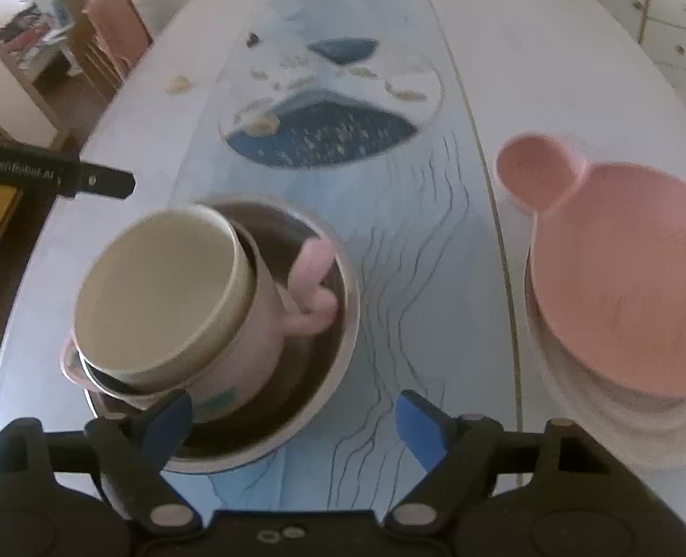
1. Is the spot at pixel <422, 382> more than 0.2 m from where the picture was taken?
yes
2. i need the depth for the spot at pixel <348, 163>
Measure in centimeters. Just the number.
34.9
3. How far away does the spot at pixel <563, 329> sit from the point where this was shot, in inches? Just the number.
7.9
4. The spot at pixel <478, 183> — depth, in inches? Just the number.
12.5
